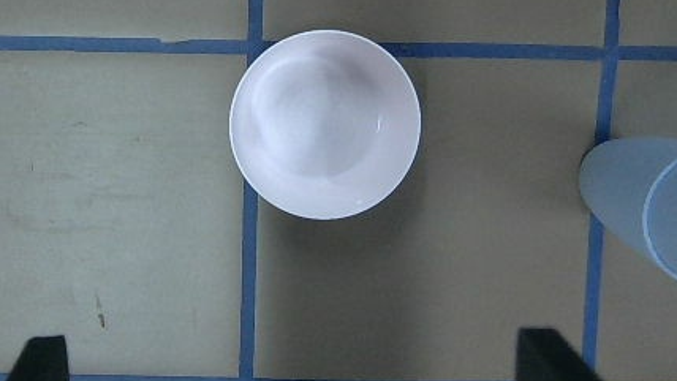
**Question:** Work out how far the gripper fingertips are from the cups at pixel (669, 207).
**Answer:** 31.0 centimeters.

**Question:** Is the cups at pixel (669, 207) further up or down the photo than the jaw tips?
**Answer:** Up.

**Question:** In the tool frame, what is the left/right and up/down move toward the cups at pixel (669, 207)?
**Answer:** 21.5 centimeters to the right and 3.2 centimeters down.

